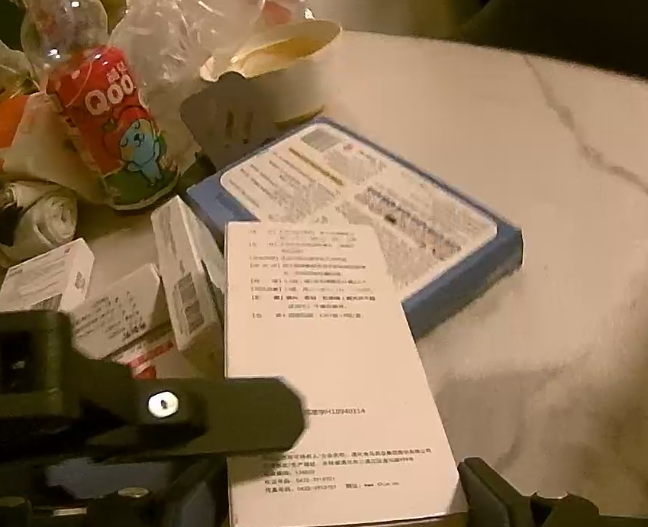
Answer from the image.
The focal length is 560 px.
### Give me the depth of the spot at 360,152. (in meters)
0.334 meters

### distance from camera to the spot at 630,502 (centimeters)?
17.0 centimeters

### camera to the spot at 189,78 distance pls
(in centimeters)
43.1 centimeters

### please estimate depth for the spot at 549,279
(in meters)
0.260 meters

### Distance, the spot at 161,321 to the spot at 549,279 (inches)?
7.3 inches

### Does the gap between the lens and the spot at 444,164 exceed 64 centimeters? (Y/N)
N

